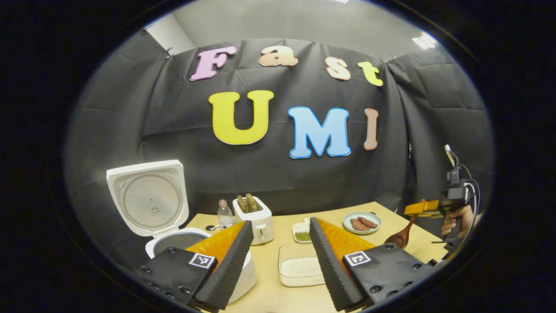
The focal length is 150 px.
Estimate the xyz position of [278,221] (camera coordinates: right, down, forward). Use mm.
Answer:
(-1, 415, 739)

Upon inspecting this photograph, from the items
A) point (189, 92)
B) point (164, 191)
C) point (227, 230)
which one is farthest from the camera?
point (189, 92)

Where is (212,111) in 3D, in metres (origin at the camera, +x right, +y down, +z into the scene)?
(-0.363, -0.285, 0.699)

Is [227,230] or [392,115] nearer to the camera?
[227,230]

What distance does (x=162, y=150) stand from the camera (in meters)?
0.67

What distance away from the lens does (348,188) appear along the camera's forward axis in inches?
32.63

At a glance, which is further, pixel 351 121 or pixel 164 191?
pixel 351 121

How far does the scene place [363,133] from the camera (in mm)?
795

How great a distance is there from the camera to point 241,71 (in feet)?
2.33

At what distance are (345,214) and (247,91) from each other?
3.282ft

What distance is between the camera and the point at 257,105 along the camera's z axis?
730mm

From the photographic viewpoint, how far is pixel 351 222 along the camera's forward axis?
615 mm

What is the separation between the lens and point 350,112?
2.553ft

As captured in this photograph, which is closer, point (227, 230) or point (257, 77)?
point (227, 230)

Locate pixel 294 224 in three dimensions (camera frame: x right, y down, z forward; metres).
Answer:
(0.087, 0.406, 0.677)

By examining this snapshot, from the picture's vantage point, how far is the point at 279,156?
0.77 metres

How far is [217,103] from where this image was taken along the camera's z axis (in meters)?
0.70

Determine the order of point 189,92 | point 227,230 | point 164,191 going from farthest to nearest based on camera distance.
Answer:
point 189,92, point 164,191, point 227,230

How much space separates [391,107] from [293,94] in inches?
27.90

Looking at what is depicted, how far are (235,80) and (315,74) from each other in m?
0.49

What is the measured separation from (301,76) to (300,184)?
736 mm

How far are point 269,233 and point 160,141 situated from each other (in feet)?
2.78

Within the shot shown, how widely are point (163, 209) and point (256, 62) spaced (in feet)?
3.17
